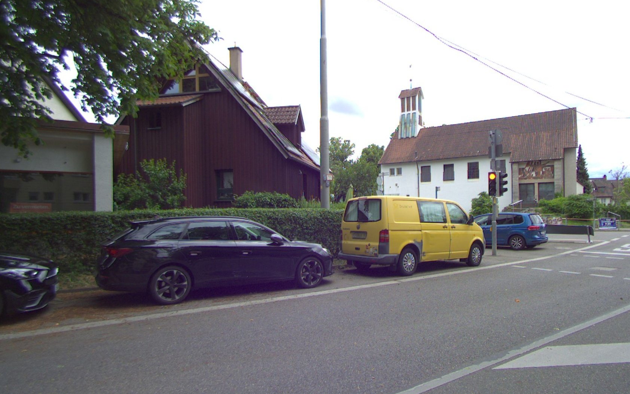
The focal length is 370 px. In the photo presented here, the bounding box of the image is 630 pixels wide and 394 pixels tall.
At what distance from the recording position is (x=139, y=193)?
556 inches

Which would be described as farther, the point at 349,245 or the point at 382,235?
the point at 349,245

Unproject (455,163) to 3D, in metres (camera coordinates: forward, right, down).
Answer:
(50.04, 19.35, -4.45)

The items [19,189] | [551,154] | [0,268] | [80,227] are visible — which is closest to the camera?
[0,268]

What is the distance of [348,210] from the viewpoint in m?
9.91

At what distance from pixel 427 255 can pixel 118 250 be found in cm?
710

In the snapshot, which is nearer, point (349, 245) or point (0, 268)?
point (0, 268)

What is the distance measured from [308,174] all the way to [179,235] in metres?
13.8

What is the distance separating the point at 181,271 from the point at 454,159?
49.2m

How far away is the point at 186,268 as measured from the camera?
6.51 meters

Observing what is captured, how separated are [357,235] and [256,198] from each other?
6718mm

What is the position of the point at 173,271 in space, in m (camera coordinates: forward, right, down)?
(6.33, -2.40, 1.22)

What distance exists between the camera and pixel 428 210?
9.86m

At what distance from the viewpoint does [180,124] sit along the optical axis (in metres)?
15.8

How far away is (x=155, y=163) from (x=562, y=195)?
39.6 metres

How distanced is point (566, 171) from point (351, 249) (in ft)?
145

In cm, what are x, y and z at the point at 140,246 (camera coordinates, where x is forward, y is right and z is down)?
(608, -282, 76)

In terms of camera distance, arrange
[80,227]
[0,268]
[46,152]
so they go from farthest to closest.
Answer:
[46,152], [80,227], [0,268]

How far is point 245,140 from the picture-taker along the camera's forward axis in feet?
54.2

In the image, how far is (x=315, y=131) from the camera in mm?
13128

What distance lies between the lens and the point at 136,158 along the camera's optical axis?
16.2 meters

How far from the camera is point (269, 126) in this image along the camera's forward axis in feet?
52.9

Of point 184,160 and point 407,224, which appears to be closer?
point 407,224
